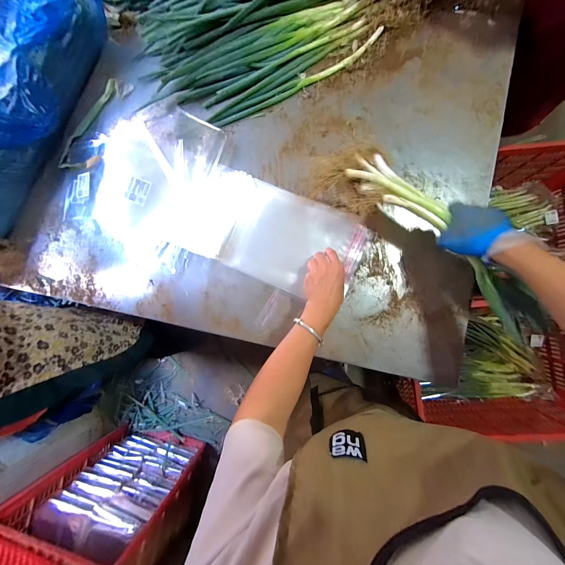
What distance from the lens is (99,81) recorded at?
625 mm

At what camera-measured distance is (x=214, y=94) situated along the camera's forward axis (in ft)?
1.958

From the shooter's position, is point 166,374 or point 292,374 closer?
point 292,374

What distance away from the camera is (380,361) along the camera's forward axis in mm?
536

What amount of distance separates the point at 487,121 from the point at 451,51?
0.175 meters

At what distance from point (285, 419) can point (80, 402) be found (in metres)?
1.496

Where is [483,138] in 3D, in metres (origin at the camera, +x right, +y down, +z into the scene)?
(0.422, -0.303, 0.532)

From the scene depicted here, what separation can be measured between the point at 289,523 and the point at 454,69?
819 mm

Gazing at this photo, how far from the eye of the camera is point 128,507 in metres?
1.007

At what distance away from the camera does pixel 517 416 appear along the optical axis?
1005 mm

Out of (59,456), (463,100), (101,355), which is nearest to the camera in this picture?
(463,100)

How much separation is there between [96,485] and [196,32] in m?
1.627

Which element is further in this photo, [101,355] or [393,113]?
[101,355]

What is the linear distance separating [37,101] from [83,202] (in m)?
0.216

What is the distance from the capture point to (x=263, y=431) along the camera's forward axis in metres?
0.323

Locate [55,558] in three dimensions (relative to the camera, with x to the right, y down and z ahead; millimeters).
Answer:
(-681, 826, 760)

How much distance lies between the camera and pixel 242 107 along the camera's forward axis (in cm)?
60.1

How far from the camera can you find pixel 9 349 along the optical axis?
1.599 feet

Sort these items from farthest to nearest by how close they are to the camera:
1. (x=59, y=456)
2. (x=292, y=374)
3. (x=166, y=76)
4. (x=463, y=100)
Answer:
(x=59, y=456) > (x=166, y=76) > (x=463, y=100) > (x=292, y=374)

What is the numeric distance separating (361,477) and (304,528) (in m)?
0.068

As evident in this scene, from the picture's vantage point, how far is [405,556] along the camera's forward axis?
163 mm

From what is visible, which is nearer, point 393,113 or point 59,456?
point 393,113

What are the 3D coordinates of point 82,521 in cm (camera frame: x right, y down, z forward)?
(-73.5, 87.8, 93.1)
